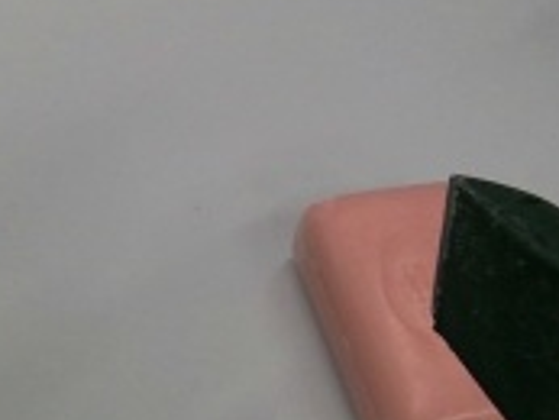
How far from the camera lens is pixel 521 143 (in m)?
0.286

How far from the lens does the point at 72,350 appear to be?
200mm

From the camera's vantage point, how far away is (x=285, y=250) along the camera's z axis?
0.236 meters

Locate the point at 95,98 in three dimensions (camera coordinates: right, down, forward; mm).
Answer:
(-71, -43, 261)

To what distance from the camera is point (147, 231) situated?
22.9 cm

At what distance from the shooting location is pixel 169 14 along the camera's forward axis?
299 mm

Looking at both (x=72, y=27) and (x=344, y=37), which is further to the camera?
(x=344, y=37)

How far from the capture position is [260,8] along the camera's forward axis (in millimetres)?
312

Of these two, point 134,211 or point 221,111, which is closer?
point 134,211

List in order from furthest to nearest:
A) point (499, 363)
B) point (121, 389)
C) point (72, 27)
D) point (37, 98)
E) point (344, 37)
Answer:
point (344, 37) → point (72, 27) → point (37, 98) → point (121, 389) → point (499, 363)

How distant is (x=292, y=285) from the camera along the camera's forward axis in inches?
8.99

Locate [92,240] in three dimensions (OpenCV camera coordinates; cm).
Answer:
(-6.1, 1.0, 22.3)

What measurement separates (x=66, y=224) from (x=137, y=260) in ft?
0.089

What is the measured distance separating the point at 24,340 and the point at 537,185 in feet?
0.615

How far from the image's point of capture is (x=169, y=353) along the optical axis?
8.11 inches

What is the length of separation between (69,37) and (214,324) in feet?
0.465

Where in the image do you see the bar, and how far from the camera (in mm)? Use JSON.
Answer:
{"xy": [395, 327], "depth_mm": 196}

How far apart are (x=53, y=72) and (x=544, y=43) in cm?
21.0
